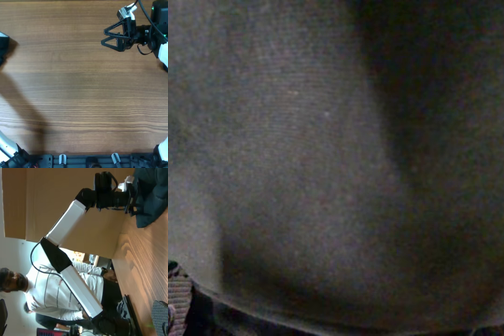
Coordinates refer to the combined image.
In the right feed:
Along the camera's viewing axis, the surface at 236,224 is 0.08 m out.
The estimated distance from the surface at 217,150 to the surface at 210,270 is 0.04 m.
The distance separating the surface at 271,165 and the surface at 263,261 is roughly 0.03 m.
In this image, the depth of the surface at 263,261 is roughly 0.08 m.
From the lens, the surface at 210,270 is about 0.09 m away.
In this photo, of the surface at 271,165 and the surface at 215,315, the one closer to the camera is the surface at 271,165.
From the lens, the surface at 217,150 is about 0.07 m away.
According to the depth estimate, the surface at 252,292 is 0.09 m from the camera.
